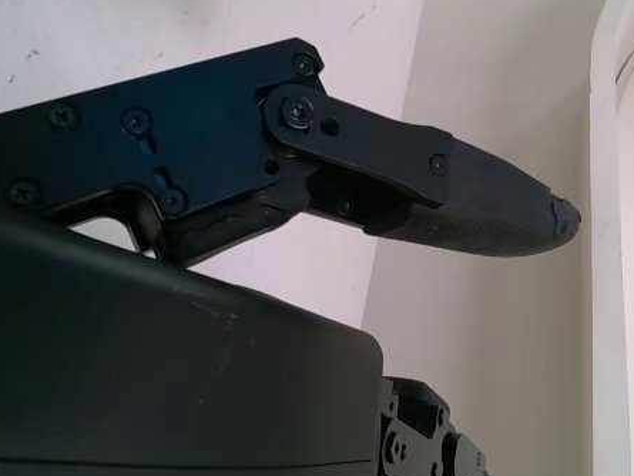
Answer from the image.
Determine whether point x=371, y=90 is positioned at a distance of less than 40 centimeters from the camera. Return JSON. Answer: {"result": false}
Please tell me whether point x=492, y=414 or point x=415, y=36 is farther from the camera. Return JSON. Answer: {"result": "point x=415, y=36"}
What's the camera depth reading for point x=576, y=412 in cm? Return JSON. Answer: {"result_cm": 51.2}
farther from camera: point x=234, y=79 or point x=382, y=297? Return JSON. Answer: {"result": "point x=382, y=297"}
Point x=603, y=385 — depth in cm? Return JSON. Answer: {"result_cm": 43.2}
